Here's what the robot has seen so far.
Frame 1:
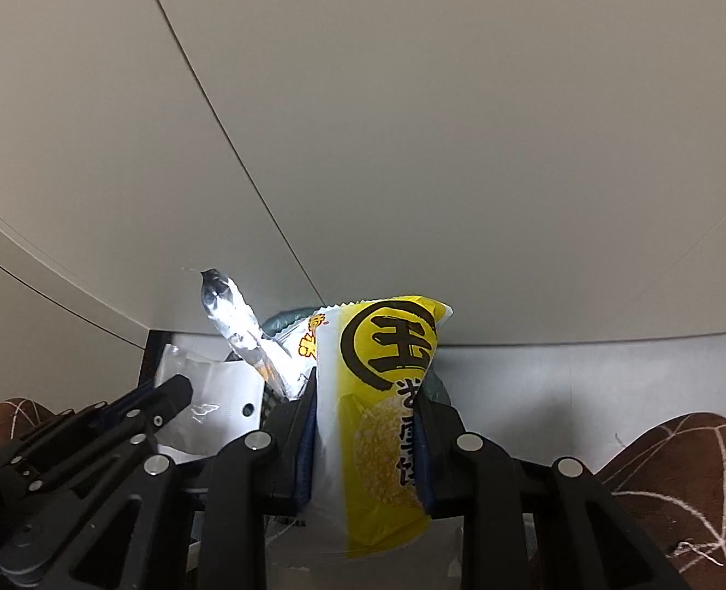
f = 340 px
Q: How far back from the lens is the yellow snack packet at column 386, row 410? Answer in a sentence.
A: The picture puts the yellow snack packet at column 386, row 410 at a depth of 3.8 inches.
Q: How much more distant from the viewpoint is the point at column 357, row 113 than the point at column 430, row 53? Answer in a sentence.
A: The depth of the point at column 357, row 113 exceeds that of the point at column 430, row 53 by 1.8 inches.
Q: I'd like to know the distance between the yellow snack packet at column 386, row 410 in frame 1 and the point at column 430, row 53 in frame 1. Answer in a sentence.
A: The distance from the yellow snack packet at column 386, row 410 in frame 1 to the point at column 430, row 53 in frame 1 is 6.6 inches.
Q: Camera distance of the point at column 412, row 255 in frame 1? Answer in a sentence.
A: The distance between the lens and the point at column 412, row 255 in frame 1 is 13.7 inches.
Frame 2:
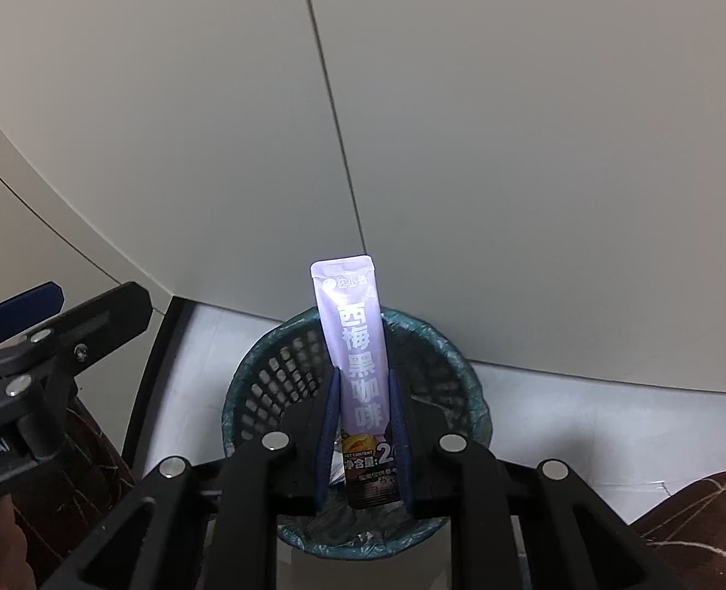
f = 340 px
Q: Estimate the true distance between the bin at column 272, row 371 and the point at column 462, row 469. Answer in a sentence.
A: A string stretched from the bin at column 272, row 371 to the point at column 462, row 469 would measure 14.2 inches.
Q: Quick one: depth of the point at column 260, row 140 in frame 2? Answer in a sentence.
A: Along the camera's viewing axis, the point at column 260, row 140 in frame 2 is 7.3 inches out.
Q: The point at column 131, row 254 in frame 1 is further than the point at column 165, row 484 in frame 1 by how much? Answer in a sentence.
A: The range offset of the point at column 131, row 254 in frame 1 beyond the point at column 165, row 484 in frame 1 is 12.8 inches.
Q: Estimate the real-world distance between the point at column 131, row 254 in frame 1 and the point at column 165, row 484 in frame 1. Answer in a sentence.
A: The straight-line distance between the point at column 131, row 254 in frame 1 and the point at column 165, row 484 in frame 1 is 17.2 inches.
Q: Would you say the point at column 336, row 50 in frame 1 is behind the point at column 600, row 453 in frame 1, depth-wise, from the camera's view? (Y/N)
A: N
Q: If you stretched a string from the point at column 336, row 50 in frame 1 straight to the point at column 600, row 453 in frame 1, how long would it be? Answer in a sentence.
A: The segment joining the point at column 336, row 50 in frame 1 and the point at column 600, row 453 in frame 1 has a length of 28.6 inches.
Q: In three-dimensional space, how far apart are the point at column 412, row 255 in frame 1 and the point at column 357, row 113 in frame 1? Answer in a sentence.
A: The real-world distance between the point at column 412, row 255 in frame 1 and the point at column 357, row 113 in frame 1 is approximately 7.3 inches.
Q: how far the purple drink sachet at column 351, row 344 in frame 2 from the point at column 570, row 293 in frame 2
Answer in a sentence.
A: Measured in 3D, the distance from the purple drink sachet at column 351, row 344 in frame 2 to the point at column 570, row 293 in frame 2 is 8.1 inches.
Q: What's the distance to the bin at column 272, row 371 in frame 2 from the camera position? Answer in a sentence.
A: The z-distance from the camera to the bin at column 272, row 371 in frame 2 is 15.6 inches.
